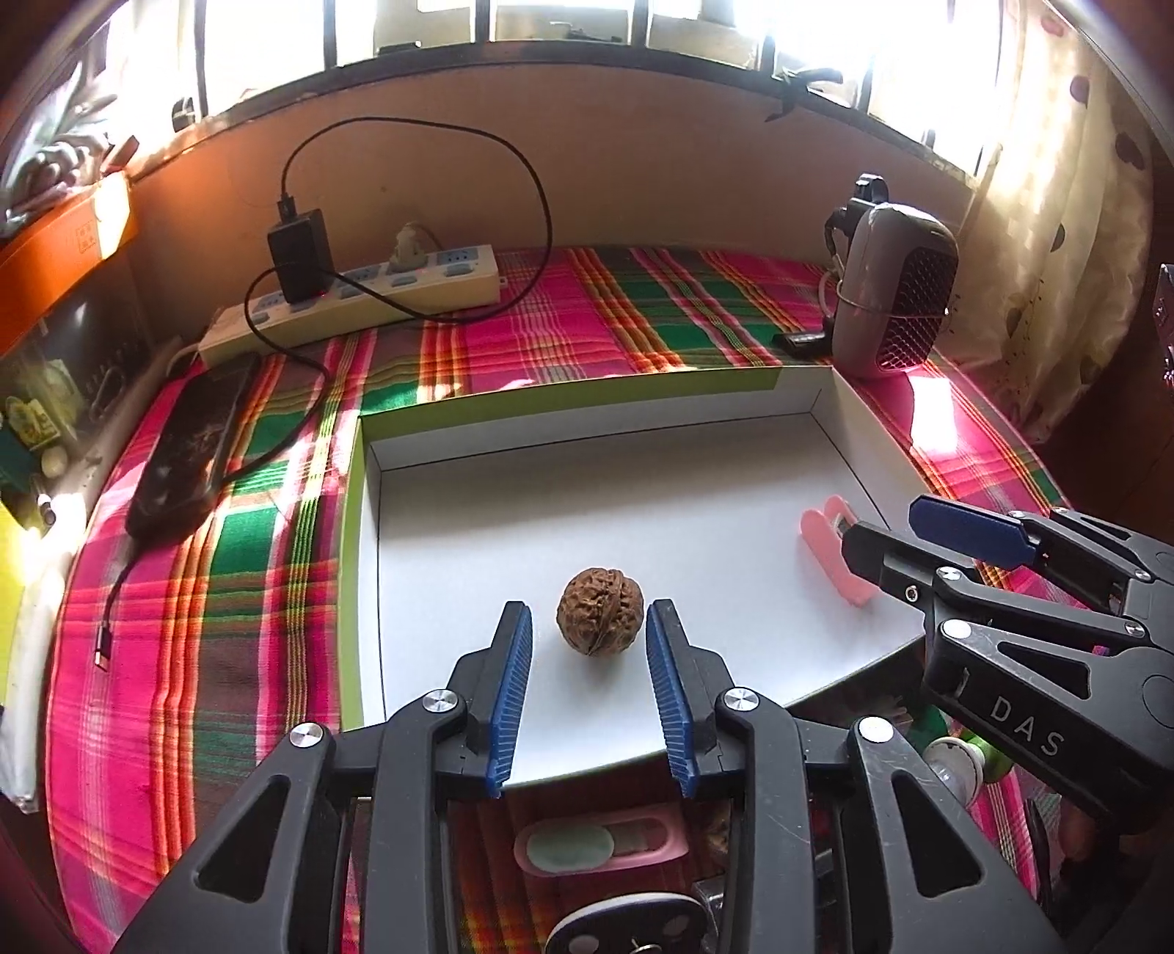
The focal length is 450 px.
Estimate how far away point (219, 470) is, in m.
0.186
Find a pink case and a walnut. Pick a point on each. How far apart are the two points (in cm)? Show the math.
Pink case: at (670, 820), depth ≈ 10.1 cm
Walnut: at (601, 607), depth ≈ 13.8 cm
Difference across the image ≈ 5.8 cm
Depth difference = 13.8 − 10.1 = 3.7 cm
Straight-line distance = √(difference across the image² + depth difference²) = √(5.8² + 3.7²) = 6.9 cm
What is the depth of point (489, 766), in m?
0.064
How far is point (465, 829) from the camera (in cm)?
11.0
